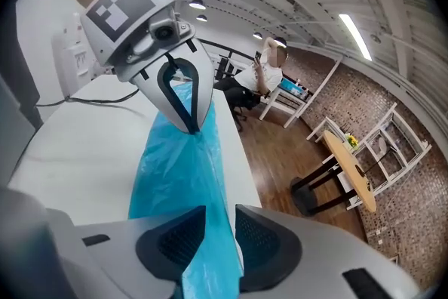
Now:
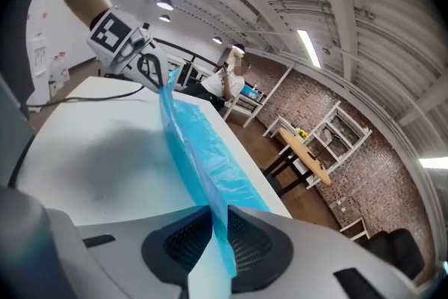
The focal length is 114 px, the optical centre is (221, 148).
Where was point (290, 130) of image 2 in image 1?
[339, 135]
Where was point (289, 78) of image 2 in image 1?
[338, 73]
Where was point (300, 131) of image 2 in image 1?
[349, 138]
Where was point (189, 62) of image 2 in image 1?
[226, 58]
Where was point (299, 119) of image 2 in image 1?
[350, 123]
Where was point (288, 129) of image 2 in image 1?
[336, 134]
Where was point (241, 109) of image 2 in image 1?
[283, 107]
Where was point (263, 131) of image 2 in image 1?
[307, 134]
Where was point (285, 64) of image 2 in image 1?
[332, 58]
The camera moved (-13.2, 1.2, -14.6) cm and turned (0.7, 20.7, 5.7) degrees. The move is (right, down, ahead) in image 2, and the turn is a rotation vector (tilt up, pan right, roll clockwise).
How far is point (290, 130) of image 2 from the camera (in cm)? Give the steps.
Same point in image 1: (339, 135)
Lens distortion: too large to triangulate
Depth: about 264.4 cm
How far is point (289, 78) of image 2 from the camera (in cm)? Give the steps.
Same point in image 1: (338, 73)
Lens distortion: too large to triangulate
Depth: about 330.4 cm
